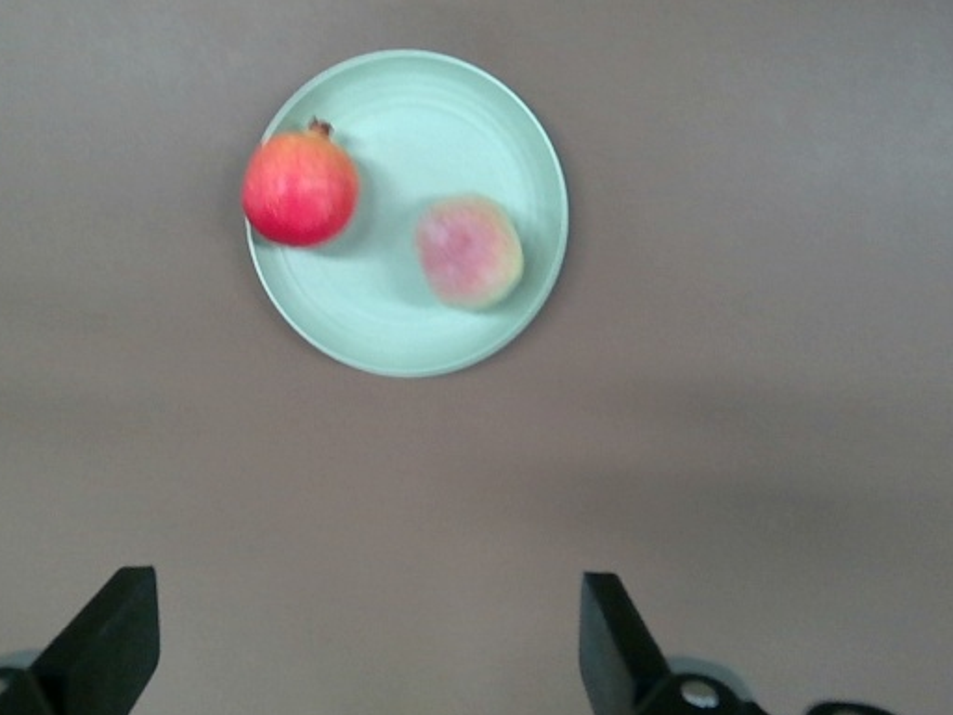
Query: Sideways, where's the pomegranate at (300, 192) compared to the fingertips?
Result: 0.065 meters left
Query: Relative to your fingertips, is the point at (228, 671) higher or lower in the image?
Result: Lower
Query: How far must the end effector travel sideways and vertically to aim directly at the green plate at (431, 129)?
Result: 0.021 meters right; 0.159 meters up
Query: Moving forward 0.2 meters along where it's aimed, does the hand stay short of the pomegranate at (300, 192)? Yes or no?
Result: Yes
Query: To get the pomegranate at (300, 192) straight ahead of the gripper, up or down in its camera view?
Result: Up
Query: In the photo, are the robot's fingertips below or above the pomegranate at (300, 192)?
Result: Below
